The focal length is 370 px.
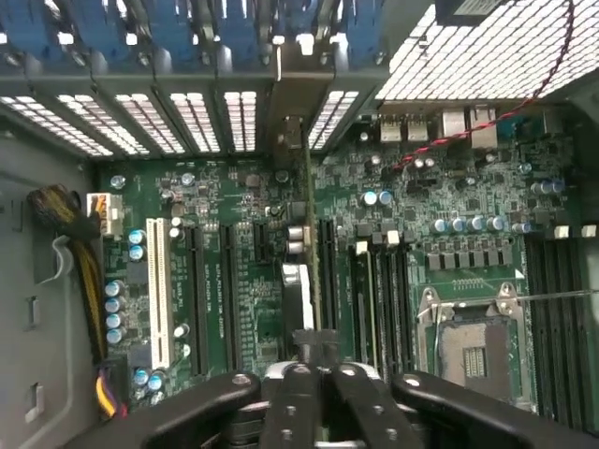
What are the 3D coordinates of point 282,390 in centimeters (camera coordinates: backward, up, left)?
(-9.8, -4.3, 0.4)

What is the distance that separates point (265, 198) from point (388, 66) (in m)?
0.122

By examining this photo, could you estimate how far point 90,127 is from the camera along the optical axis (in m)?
0.168

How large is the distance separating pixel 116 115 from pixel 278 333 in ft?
0.493

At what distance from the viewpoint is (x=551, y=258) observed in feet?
0.827

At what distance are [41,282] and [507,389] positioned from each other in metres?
0.283

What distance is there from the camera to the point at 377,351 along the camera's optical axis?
0.770 ft

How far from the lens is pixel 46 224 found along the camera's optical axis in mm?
174

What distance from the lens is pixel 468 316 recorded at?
244 millimetres

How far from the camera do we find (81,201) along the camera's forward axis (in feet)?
0.697

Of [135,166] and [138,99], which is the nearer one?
[138,99]

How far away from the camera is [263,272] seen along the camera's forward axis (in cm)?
23.2

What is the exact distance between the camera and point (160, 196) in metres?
0.227

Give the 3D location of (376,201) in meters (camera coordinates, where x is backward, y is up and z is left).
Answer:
(-0.241, 0.018, -0.051)

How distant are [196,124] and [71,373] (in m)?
0.145

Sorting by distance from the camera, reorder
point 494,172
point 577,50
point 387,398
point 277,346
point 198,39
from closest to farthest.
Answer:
point 387,398 < point 198,39 < point 577,50 < point 277,346 < point 494,172

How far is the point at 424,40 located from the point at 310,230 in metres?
0.091

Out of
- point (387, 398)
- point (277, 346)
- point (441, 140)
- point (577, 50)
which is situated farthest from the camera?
point (277, 346)

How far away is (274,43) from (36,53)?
0.075m

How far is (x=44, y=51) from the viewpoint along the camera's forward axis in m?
0.114

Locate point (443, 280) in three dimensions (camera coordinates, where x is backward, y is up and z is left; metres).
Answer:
(-0.245, -0.034, -0.096)

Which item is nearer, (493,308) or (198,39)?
(198,39)

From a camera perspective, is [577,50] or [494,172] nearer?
[577,50]
